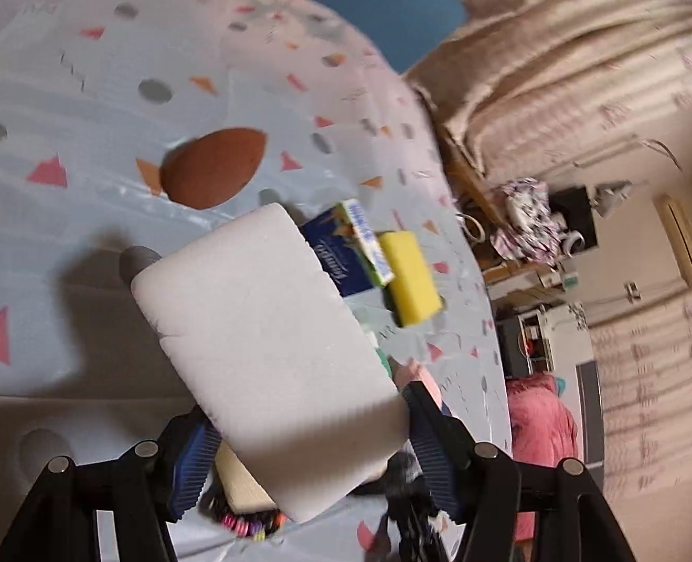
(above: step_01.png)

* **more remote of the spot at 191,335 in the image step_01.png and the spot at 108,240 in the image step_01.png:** The spot at 108,240 in the image step_01.png.
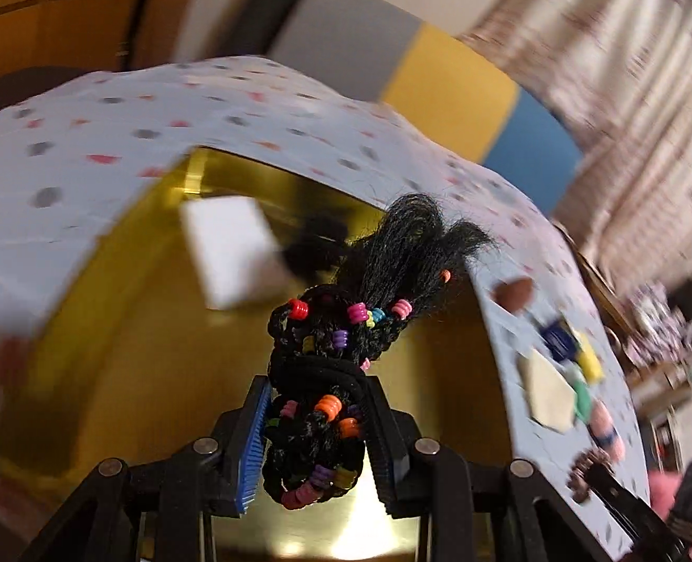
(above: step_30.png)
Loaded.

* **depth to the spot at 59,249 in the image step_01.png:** 11.2 centimetres.
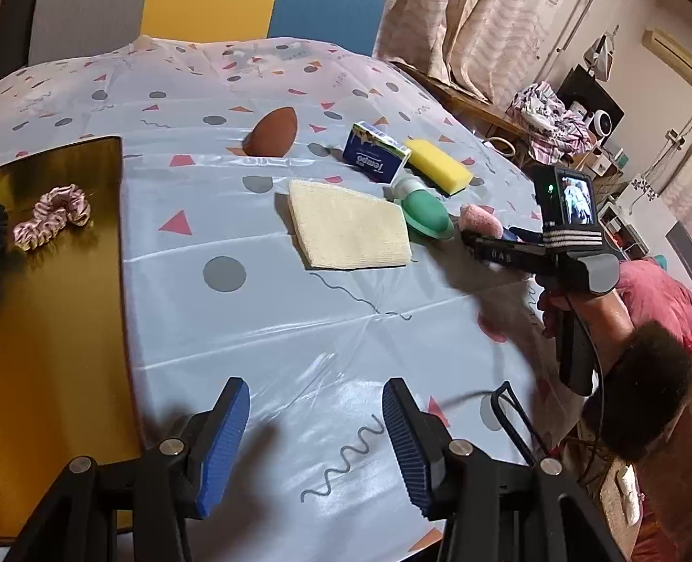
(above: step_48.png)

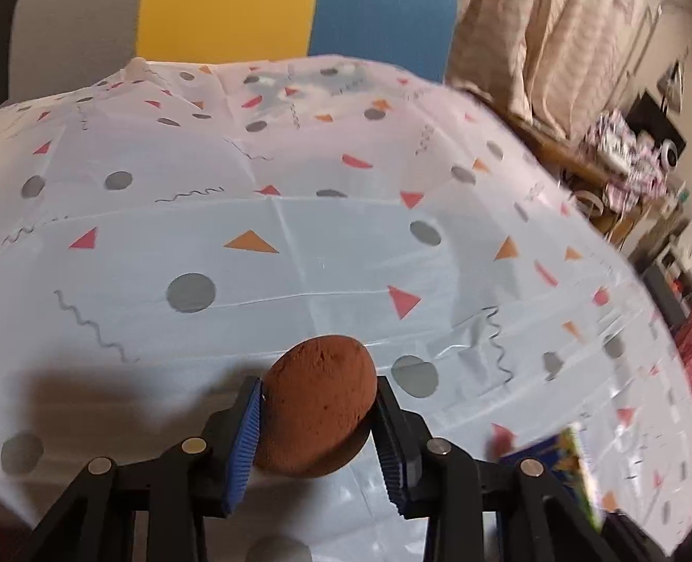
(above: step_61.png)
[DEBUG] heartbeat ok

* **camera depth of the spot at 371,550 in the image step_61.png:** 11.5 centimetres.
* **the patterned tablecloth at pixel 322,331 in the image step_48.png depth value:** 21.5 centimetres.
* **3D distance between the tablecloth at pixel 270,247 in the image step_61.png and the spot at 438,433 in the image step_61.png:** 16.2 centimetres.
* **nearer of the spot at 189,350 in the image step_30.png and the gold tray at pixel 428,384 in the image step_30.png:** The spot at 189,350 in the image step_30.png.
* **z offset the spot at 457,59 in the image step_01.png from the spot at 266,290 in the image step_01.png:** 79.3 centimetres.
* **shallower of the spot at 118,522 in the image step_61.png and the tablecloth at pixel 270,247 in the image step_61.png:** The spot at 118,522 in the image step_61.png.
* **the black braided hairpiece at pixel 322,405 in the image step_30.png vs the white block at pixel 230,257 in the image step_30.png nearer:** The black braided hairpiece.
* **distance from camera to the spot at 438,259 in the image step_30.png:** 15.2 centimetres.
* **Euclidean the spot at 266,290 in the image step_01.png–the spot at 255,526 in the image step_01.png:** 12.8 centimetres.
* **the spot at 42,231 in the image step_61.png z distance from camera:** 17.3 centimetres.
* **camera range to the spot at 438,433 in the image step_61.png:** 16.9 centimetres.
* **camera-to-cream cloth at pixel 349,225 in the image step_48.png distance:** 27.6 centimetres.
